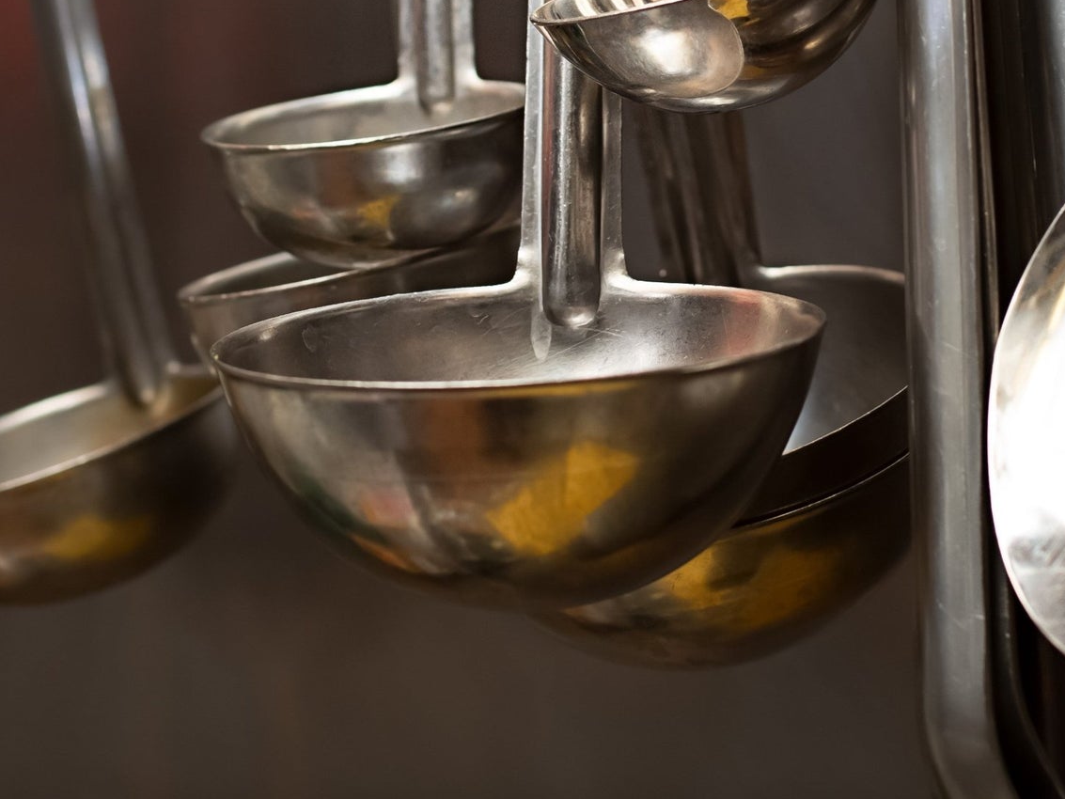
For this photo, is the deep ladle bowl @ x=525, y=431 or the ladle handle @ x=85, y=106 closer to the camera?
the deep ladle bowl
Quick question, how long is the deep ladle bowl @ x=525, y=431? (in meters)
approximately 0.084 m
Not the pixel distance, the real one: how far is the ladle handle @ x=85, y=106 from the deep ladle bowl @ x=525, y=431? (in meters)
approximately 0.220 m
